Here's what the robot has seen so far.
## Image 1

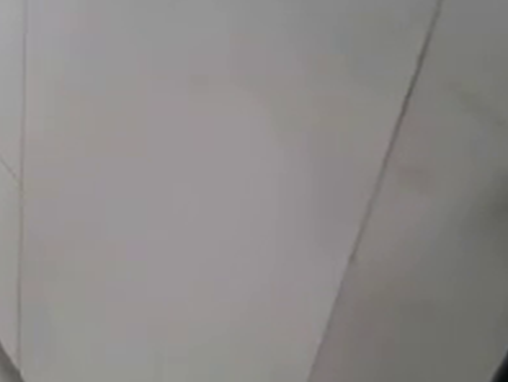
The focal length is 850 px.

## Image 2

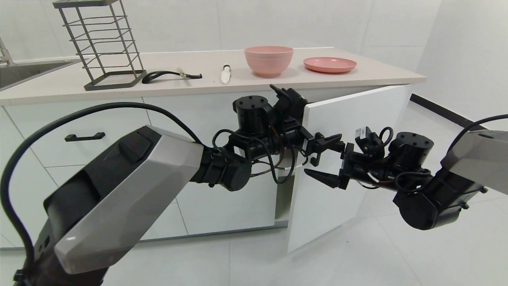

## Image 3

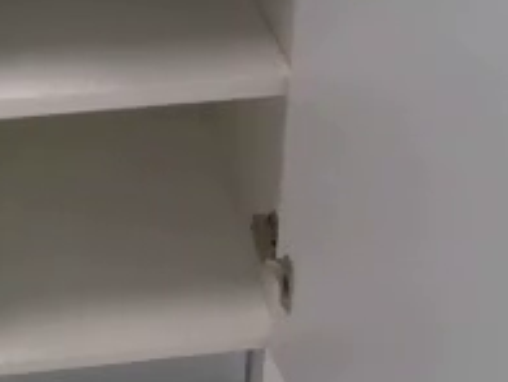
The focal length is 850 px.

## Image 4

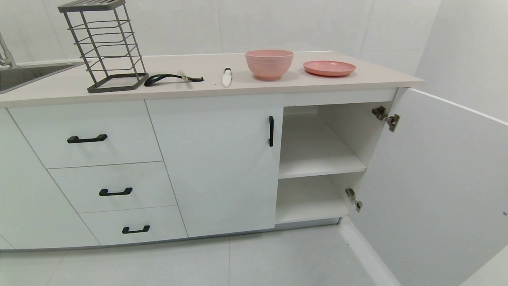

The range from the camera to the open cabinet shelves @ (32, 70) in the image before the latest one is 670 mm.
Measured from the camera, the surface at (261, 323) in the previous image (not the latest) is 829 mm away.
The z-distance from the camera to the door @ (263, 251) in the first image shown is 385 mm.
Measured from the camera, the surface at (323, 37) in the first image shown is 325 mm away.
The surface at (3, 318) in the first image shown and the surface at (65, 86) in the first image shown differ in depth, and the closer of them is the surface at (65, 86) in the first image shown.
